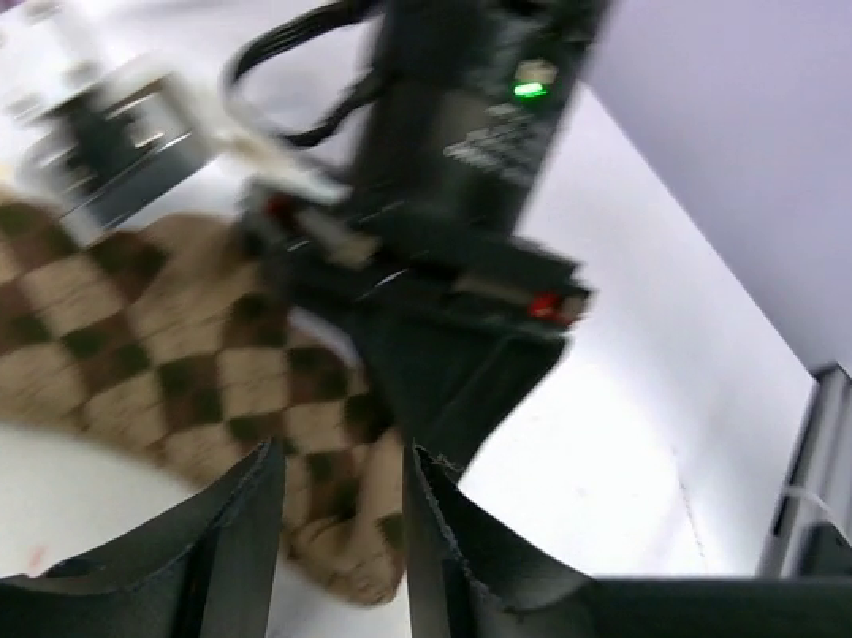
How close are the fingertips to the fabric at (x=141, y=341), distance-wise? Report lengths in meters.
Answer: 0.107 m
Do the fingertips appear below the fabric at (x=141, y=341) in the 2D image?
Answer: yes
